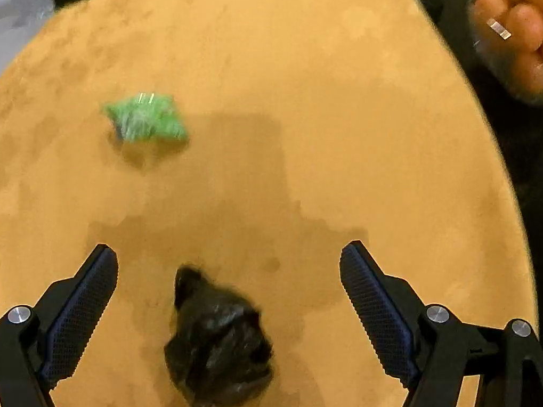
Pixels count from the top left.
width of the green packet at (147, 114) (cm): 5.2
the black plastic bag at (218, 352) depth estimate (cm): 10.7
